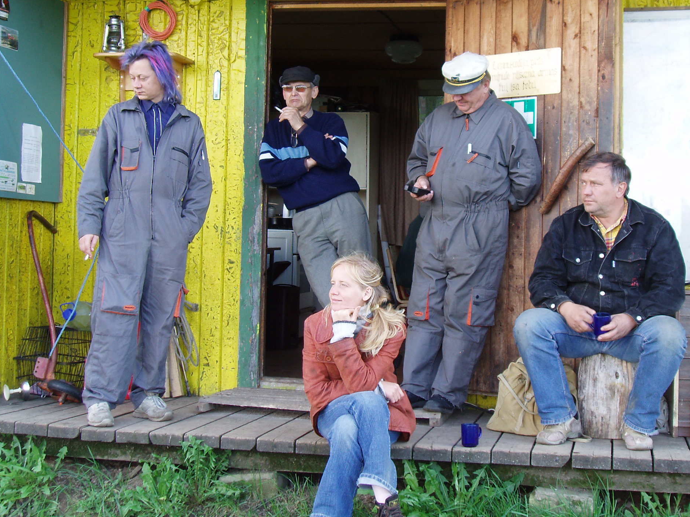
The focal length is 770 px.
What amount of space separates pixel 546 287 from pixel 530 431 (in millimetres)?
645

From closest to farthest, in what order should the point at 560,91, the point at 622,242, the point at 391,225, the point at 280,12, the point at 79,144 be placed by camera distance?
the point at 622,242, the point at 560,91, the point at 79,144, the point at 280,12, the point at 391,225

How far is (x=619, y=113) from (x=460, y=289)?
1196 millimetres

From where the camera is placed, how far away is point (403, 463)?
10.8 feet

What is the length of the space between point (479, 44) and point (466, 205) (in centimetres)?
97

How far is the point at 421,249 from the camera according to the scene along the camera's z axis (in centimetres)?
397

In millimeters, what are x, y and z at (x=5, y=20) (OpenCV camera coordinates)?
(-1855, -1301, 4277)

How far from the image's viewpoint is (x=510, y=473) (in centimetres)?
320

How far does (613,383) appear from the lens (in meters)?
3.31

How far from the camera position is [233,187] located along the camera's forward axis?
459 centimetres

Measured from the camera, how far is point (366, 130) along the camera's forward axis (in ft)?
24.9

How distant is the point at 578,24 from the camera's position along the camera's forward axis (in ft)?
12.7

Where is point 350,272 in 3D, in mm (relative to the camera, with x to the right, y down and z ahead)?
(19, 52, 2832)

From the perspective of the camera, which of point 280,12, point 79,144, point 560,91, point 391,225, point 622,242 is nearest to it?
point 622,242

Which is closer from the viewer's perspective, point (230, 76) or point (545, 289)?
point (545, 289)

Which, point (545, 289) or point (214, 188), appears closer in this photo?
point (545, 289)

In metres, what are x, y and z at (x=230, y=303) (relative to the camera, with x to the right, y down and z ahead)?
(-0.68, 0.27, 4.60)

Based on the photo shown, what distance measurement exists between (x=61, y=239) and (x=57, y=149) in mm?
543

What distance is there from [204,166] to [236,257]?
0.85 metres

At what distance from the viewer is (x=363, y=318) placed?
2.89 metres

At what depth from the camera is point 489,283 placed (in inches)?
149

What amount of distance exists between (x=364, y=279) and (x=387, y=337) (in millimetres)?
270

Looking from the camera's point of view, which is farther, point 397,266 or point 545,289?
point 397,266
